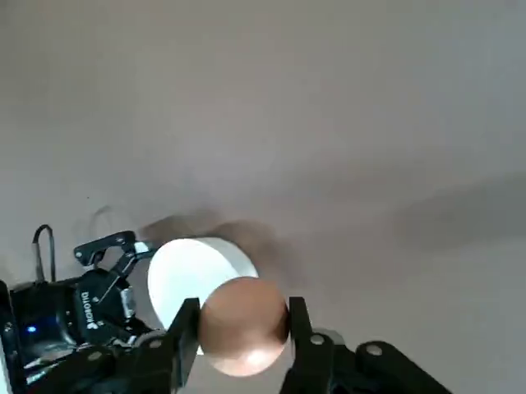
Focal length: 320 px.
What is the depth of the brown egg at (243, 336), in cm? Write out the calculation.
Actual size ≈ 4.1 cm
Endpoints: (243, 277), (243, 376)
Size in the image = 376 - 277 = 99 px
Distance from the camera = focal length * actual size / size in the image = 320 * 4.1 / 99 = 13.3 cm
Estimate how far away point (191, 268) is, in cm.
29.9
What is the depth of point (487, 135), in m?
0.213
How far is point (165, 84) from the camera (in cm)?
33.5
